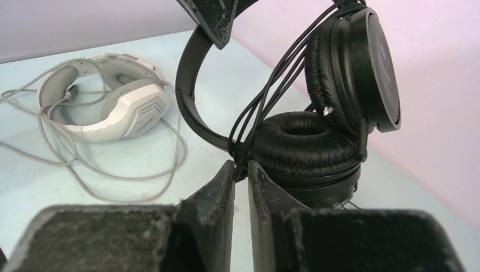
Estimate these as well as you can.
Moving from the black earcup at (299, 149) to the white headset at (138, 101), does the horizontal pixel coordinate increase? No.
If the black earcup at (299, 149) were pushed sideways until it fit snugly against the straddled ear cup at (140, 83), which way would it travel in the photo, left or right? Left.
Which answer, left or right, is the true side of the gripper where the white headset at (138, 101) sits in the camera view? Left.
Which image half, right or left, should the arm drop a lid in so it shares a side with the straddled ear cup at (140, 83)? Left.
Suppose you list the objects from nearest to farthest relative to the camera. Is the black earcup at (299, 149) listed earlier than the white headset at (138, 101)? Yes.
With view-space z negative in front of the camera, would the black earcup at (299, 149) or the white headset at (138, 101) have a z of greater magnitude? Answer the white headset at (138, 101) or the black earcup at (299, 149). The white headset.
